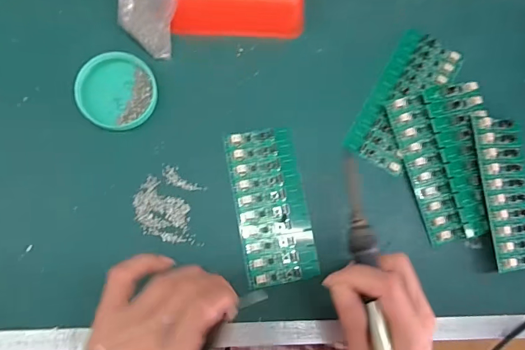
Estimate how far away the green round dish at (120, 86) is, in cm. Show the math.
Edges: (73, 91), (158, 91)
Real size ≈ 7.5 cm
Size in pixels = 158 - 73 = 85 px
Focal length ≈ 390 px
Depth = focal length × real size / size in pixels = 390 × 7.5 / 85 = 34.4 cm
